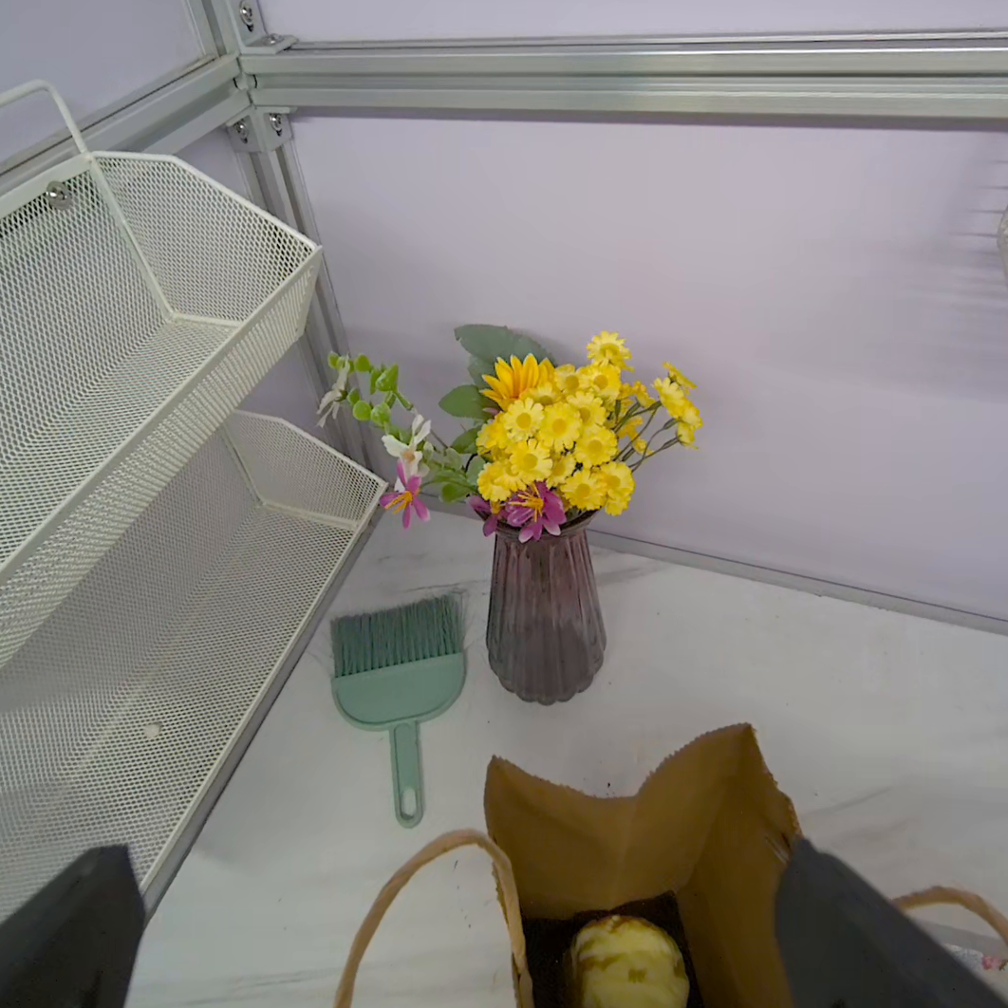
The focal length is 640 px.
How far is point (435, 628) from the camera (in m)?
0.604
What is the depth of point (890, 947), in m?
0.074
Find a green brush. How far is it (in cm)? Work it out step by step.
Pixel: (398, 651)
Opposite edges: (394, 608), (409, 826)
Apparent size = sqrt((409 - 394)^2 + (826 - 608)^2) = 219 px
Actual size: about 18.7 cm
Depth = focal length * actual size / apparent size = 640 * 18.7 / 219 = 54.6 cm
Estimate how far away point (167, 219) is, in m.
0.370
